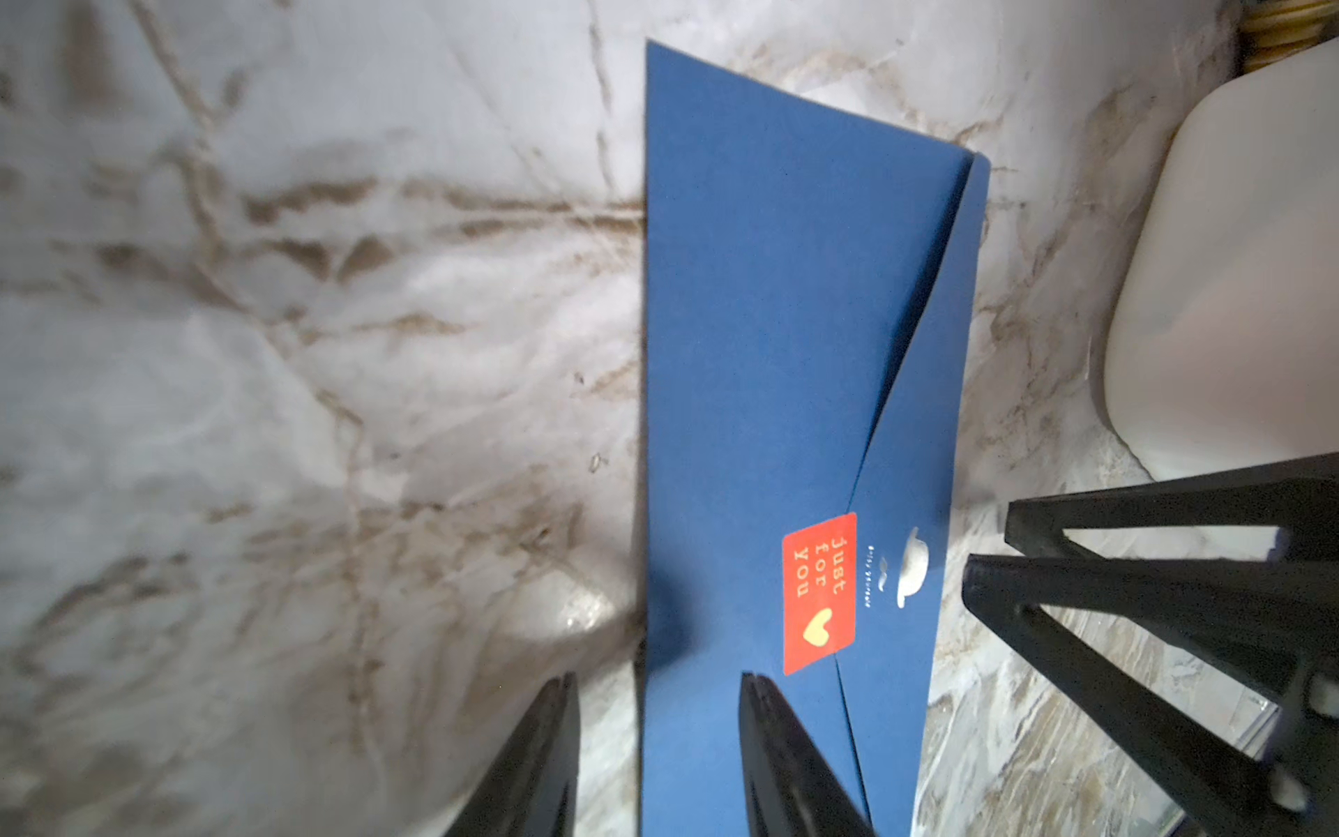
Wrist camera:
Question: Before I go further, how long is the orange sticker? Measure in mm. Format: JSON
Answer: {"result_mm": 36}

